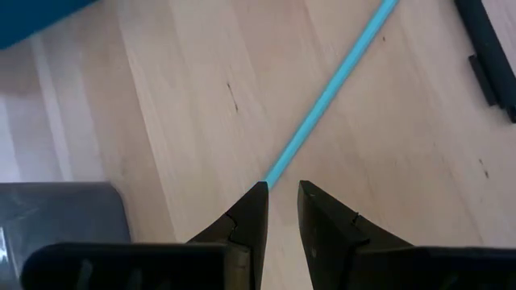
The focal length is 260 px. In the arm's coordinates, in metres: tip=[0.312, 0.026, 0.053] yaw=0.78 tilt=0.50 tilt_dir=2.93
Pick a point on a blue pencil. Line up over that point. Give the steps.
Blue pencil: pixel (287, 155)
Going straight down, the gripper lands at: (303, 182)
Offset right in the picture ≈ -0.010 m
Offset up in the picture ≈ 0.017 m
Picture right, in the arm's axes = (cos(yaw), sin(yaw)) = (cos(0.78), sin(0.78)) = (0.711, 0.703)
Picture up, in the arm's axes = (-sin(yaw), cos(yaw)) = (-0.703, 0.711)
Move = offset right × picture right + offset up × picture up = -0.010 × (0.711, 0.703) + 0.017 × (-0.703, 0.711) = (-0.019, 0.005) m
Goal = tip + move = (0.312, 0.026) + (-0.019, 0.005) = (0.293, 0.031) m
Length of the move = √((-0.019)² + 0.005²) = 0.01965 m
Lined up already (within 0.02 m)? 0.01965 < 0.02, so yes
